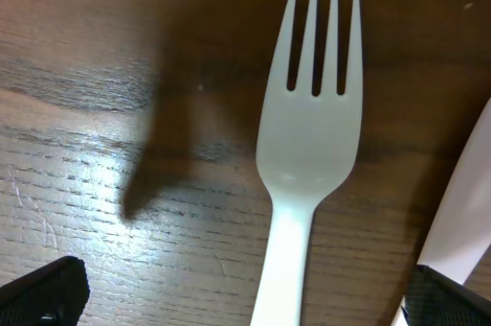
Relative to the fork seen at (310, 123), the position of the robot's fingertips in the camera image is lower.
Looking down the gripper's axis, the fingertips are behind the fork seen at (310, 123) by 1.0 centimetres.
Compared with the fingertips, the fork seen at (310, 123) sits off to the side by 1.7 centimetres to the right.
